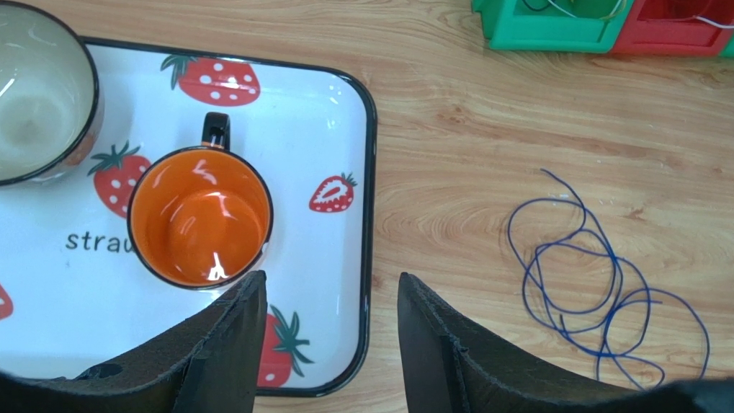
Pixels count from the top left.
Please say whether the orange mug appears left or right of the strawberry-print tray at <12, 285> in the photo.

right

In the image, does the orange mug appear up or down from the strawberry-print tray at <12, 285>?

up

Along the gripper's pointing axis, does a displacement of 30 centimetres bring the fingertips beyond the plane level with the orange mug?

yes

